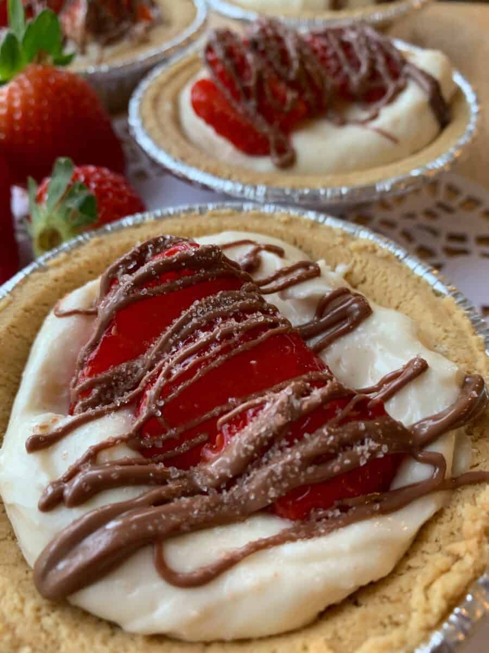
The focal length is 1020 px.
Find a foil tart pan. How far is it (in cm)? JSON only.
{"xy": [302, 192], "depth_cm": 23.7}
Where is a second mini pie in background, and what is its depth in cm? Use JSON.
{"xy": [303, 106], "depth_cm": 25.5}
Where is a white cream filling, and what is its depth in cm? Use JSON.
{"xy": [336, 137], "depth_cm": 25.2}
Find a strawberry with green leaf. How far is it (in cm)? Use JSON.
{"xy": [77, 202], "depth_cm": 22.0}
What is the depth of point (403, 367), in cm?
17.8
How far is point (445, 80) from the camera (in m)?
0.265
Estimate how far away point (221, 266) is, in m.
0.181
